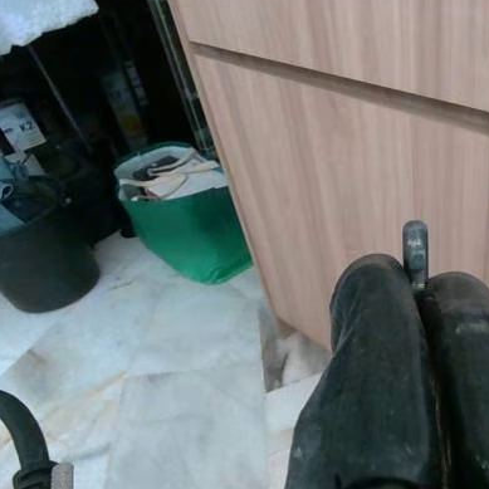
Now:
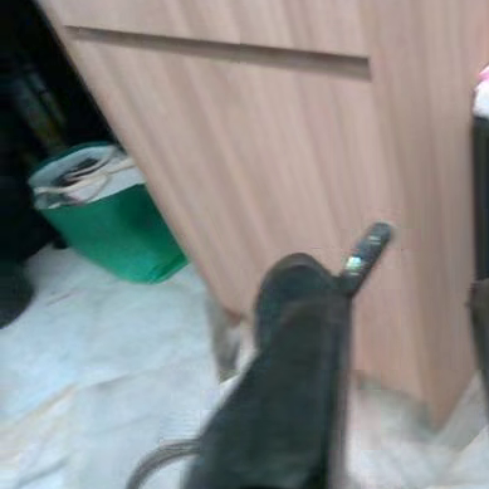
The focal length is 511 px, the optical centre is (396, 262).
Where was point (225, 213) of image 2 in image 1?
[305, 231]
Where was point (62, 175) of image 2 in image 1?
[143, 169]
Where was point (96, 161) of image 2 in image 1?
[175, 160]
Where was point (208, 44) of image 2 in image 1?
[328, 76]
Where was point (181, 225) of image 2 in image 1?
[256, 235]
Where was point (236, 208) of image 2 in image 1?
[318, 228]
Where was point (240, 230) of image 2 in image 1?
[316, 250]
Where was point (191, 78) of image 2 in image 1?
[304, 104]
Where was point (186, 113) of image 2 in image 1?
[290, 135]
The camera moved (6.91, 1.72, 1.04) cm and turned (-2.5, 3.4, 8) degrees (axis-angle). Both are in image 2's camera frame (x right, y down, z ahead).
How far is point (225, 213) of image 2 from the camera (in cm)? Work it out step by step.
Same point in image 1: (305, 231)
Lens distortion: small
Without the rotation = (305, 231) rotated by (2.5, -3.4, -8) degrees = (268, 223)
Parallax in x = 268 - 225 = 43 px
Pixels from centre = 268 - 396 = -128 px
Depth = (focal length · move right - pixels from centre · move ahead) / parallax = (511 · 6.91 - (-128) · 1.04) / 43 = (3531.01 - (-133.12)) / 43 = 3664.13 / 43 = 85.2 cm
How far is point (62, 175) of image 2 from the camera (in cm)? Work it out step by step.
Same point in image 1: (143, 169)
Lens distortion: small
Without the rotation = (143, 169) rotated by (2.5, -3.4, -8) degrees = (89, 182)
Parallax in x = 89 - 62 = 27 px
Pixels from centre = 89 - 396 = -307 px
Depth = (focal length · move right - pixels from centre · move ahead) / parallax = (511 · 6.91 - (-307) · 1.04) / 27 = (3531.01 - (-319.28)) / 27 = 3850.29 / 27 = 142.6 cm
